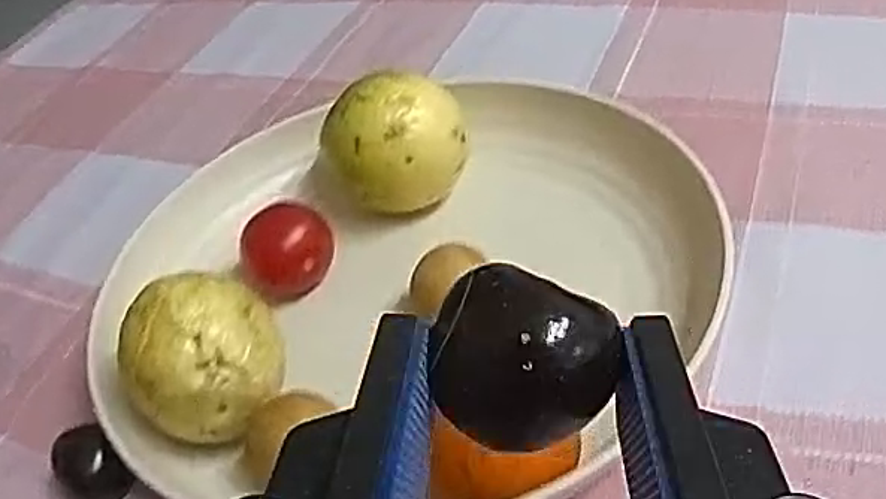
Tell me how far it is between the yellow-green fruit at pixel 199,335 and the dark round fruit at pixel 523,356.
About 13.8 centimeters, straight-line.
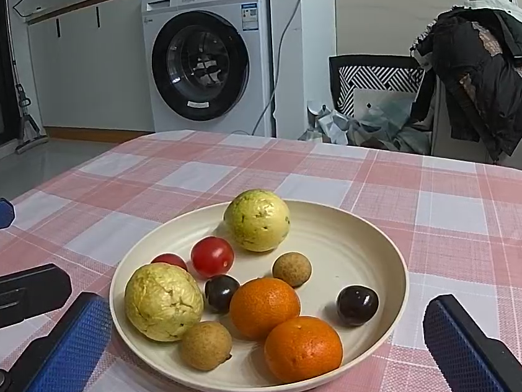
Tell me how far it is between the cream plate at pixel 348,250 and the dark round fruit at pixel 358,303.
About 7.6 centimeters, straight-line.
